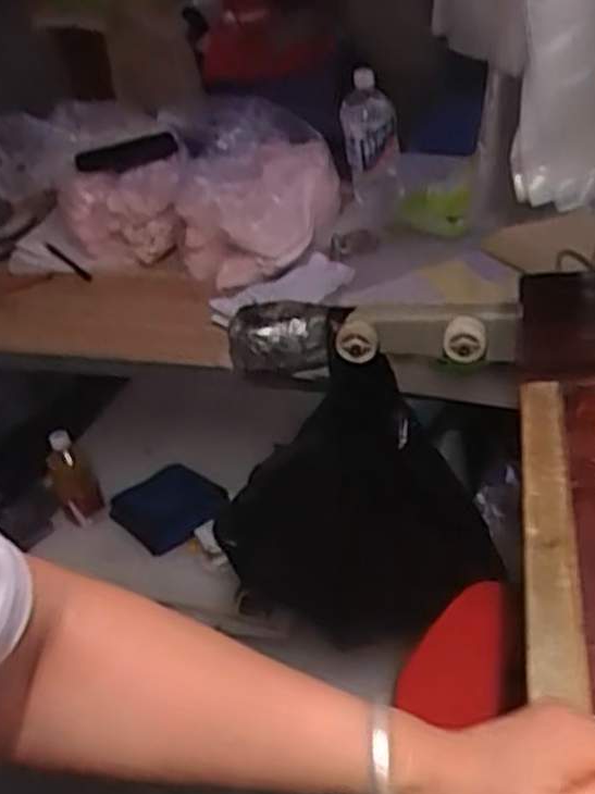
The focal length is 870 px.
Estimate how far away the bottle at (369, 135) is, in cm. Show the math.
Edges: (359, 67), (379, 185)
Actual size ≈ 18.1 cm
Size in the image = √((379 − 359)² + (185 − 67)²) = 120 px
Distance = focal length × actual size ÷ size in the image = 870 × 18.1 ÷ 120 = 131.2 cm
